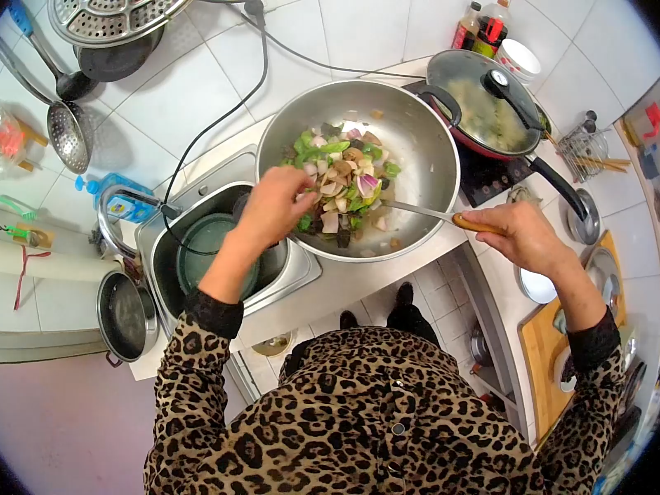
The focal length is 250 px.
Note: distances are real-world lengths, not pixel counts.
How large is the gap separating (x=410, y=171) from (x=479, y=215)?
22.8 cm

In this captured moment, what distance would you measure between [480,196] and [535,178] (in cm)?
28.0

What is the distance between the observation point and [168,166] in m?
0.63

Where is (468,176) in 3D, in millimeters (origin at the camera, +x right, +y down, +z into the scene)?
(327, -163, 516)

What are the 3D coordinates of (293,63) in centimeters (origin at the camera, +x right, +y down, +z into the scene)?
(-8.7, -45.8, 50.5)

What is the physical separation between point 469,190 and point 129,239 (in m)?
1.01

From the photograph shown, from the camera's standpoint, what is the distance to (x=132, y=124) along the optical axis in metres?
0.43

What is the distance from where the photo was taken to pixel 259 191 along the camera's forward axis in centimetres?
31.9

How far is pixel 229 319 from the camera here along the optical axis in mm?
293

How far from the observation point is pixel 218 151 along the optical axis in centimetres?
64.5

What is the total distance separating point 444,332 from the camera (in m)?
1.24

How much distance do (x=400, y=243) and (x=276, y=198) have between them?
0.836ft

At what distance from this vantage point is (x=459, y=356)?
122.0 centimetres

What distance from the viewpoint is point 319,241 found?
0.47m

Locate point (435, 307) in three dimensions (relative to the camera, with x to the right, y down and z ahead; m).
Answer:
(0.588, 0.333, 1.297)

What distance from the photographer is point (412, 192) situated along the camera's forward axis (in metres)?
0.48
